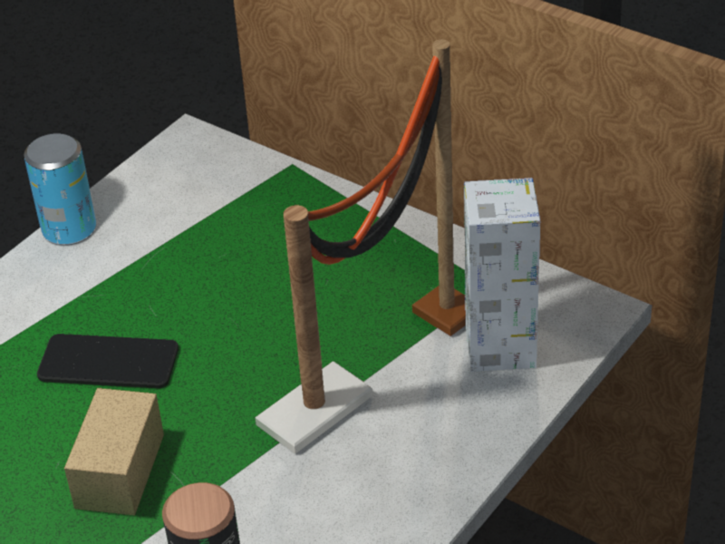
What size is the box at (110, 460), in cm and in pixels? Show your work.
Physical size ≈ 12.7 cm
Edges: (93, 509), (135, 392)
Apparent size = sqrt((135 - 93)^2 + (509 - 392)^2) = 124 px
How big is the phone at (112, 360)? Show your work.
Physical size ≈ 14.7 cm
Edges: (42, 357), (173, 364)
Apparent size = sqrt((173 - 42)^2 + (364 - 357)^2) = 131 px
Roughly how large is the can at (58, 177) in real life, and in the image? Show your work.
Physical size ≈ 13.2 cm
Edges: (49, 135), (72, 243)
Apparent size = sqrt((72 - 49)^2 + (243 - 135)^2) = 110 px
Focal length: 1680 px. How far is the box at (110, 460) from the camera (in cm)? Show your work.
Depth = focal length * physical size / apparent size = 1680 * 12.7 / 124 = 172.1 cm
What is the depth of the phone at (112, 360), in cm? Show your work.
Depth = focal length * physical size / apparent size = 1680 * 14.7 / 131 = 188.5 cm
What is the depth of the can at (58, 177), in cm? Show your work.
Depth = focal length * physical size / apparent size = 1680 * 13.2 / 110 = 201.6 cm
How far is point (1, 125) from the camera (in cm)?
325.5
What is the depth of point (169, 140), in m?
2.146
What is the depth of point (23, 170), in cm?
314.3
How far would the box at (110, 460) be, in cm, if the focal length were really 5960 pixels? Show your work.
Depth = focal length * physical size / apparent size = 5960 * 12.7 / 124 = 610.4 cm
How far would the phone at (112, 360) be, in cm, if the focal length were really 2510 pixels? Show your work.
Depth = focal length * physical size / apparent size = 2510 * 14.7 / 131 = 281.7 cm
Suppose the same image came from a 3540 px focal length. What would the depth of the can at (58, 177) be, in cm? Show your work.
Depth = focal length * physical size / apparent size = 3540 * 13.2 / 110 = 424.8 cm
